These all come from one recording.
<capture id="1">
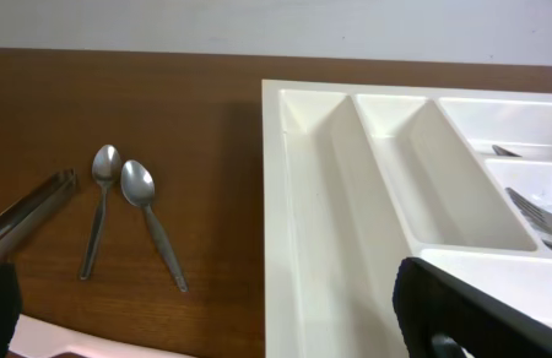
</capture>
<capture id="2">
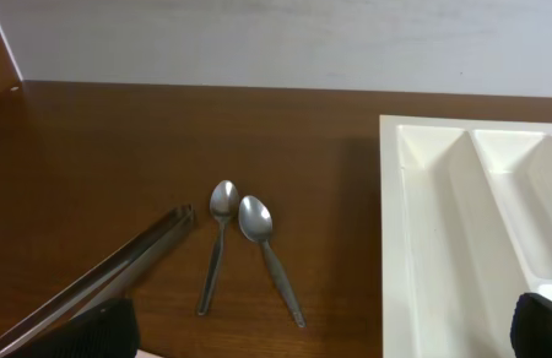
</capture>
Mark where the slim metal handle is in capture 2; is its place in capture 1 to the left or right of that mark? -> left
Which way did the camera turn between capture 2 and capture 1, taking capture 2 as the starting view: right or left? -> right
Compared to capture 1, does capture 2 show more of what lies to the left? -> yes
